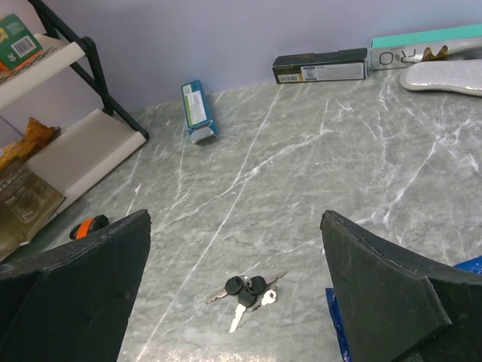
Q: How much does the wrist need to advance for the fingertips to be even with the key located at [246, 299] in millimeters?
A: The approach-axis offset between the TCP and the key located at [246, 299] is 36 millimeters.
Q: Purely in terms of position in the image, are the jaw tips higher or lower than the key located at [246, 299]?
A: In the image, the jaw tips appear higher than the key located at [246, 299].
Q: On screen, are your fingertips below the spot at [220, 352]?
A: No.
